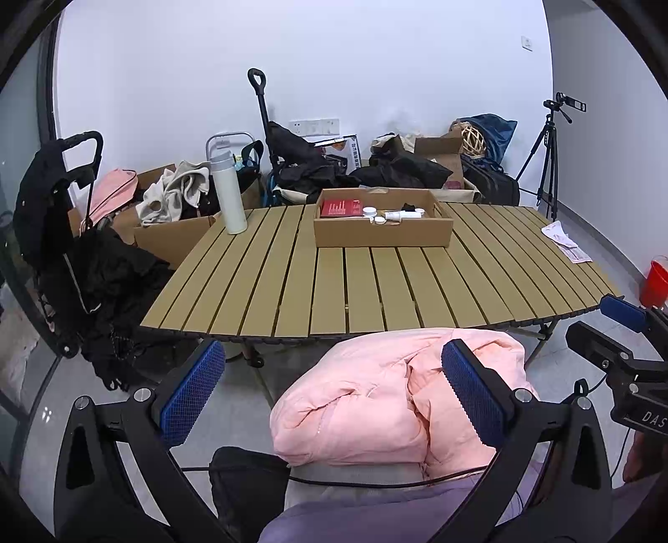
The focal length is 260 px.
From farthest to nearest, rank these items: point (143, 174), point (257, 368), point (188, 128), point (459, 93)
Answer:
point (143, 174) → point (188, 128) → point (459, 93) → point (257, 368)

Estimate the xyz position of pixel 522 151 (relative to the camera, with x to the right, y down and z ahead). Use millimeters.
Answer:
(1101, -656, 1062)

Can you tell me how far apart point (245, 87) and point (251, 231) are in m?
0.88

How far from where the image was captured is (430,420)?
219 millimetres

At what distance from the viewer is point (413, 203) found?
69.7 cm

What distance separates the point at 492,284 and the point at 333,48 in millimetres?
1198

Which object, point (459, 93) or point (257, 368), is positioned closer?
point (257, 368)

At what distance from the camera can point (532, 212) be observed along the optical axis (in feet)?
2.33

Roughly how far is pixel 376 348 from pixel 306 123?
1161 mm

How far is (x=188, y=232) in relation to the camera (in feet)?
2.57

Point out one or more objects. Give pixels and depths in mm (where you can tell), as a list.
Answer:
- white bottle (228, 192): 599 mm
- white tube (403, 215)
- slatted wooden table (376, 288): 448 mm
- tripod (547, 159)
- red booklet (341, 208): 648 mm
- red bucket (654, 282)

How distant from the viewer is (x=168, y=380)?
7.2cm

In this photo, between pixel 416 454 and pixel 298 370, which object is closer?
pixel 416 454

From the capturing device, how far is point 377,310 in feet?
1.33

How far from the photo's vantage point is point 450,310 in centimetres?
39.2

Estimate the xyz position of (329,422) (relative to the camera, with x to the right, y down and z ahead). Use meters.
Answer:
(-0.002, 0.147, 0.209)

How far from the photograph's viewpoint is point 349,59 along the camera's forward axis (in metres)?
0.92

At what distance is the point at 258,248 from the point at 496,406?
58.3 cm
